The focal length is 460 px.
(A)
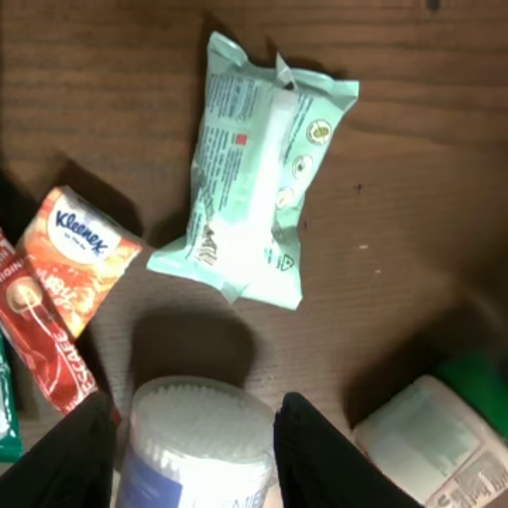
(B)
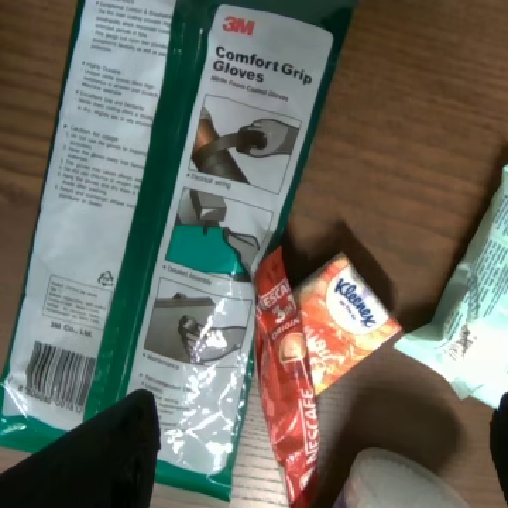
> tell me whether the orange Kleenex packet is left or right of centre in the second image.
right
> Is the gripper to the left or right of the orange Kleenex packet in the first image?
right
